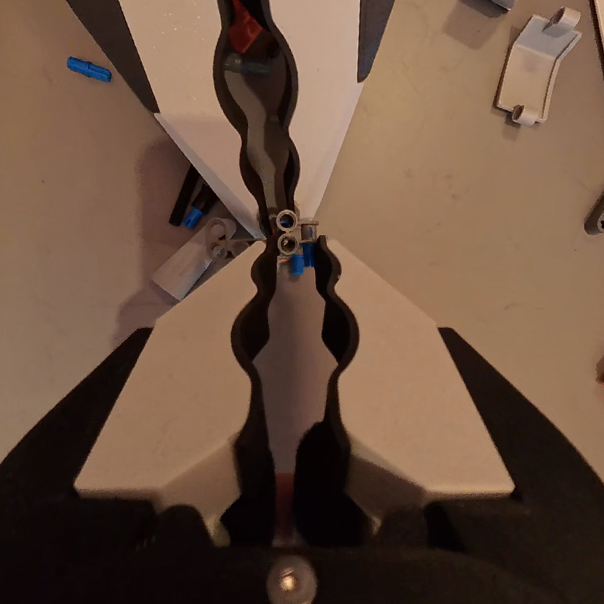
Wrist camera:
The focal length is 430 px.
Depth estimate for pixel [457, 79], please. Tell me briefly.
Seen from the camera, pixel [457, 79] lies at a depth of 19.5 cm.
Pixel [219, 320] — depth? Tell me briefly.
The range from the camera to pixel [219, 320] is 9.6 cm.
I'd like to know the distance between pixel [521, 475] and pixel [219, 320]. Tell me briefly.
Between pixel [521, 475] and pixel [219, 320], the distance is 6.3 cm.
